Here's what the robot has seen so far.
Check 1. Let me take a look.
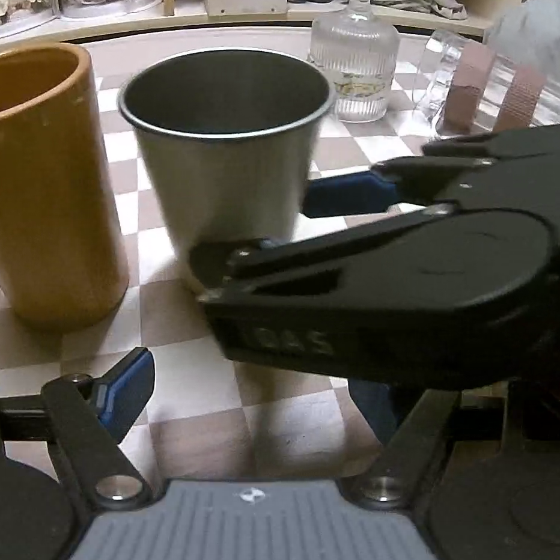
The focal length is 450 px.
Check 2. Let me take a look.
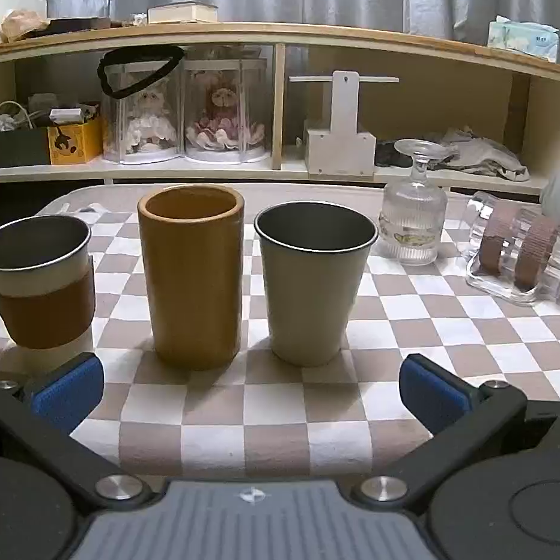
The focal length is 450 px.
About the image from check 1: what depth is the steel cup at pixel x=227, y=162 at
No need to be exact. The camera sees the steel cup at pixel x=227, y=162 at a depth of 0.15 meters.
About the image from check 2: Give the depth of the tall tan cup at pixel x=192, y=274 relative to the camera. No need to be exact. The z-distance from the camera to the tall tan cup at pixel x=192, y=274 is 0.28 meters.
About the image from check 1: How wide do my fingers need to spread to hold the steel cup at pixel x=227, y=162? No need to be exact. The steel cup at pixel x=227, y=162 is roughly 0.06 meters across.
